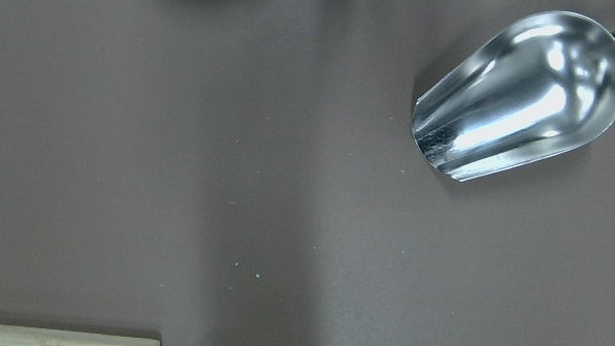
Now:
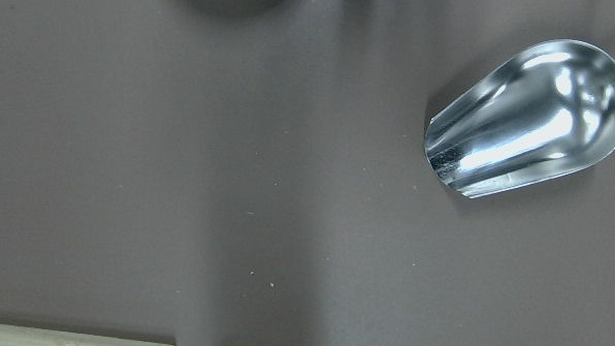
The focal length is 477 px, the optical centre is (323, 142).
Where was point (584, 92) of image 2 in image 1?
[577, 66]
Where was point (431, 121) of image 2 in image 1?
[418, 101]
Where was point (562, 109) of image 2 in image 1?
[555, 85]
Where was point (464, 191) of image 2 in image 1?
[454, 174]
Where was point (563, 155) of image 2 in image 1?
[557, 133]
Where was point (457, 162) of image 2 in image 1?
[446, 144]
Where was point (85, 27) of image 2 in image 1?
[54, 13]
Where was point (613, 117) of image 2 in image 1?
[608, 92]
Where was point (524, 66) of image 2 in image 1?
[515, 40]
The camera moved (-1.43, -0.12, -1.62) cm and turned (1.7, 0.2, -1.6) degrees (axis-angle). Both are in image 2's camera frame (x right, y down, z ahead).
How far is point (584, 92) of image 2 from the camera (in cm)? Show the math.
Match in image 1: (577, 66)
Lens distortion: small
With the camera's turn undone = (577, 66) rotated by (-1.7, -0.2, 1.6) degrees = (576, 88)
Parallax in x = 576 - 584 = -8 px, too small to triangulate
Estimated depth ~ 35.4 cm
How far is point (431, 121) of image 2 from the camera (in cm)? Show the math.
Match in image 1: (418, 101)
Lens distortion: small
With the camera's turn undone = (418, 101) rotated by (-1.7, -0.2, 1.6) degrees = (417, 118)
Parallax in x = 417 - 431 = -14 px
Pixels from centre = 417 - 323 = 94 px
Depth = (focal length * move right - pixels from centre * move ahead) / parallax = (477 * (-1.43) - 94 * (-1.62)) / (-14) = (-682.11 - (-152.28)) / (-14) = -529.83 / (-14) = 37.8 cm
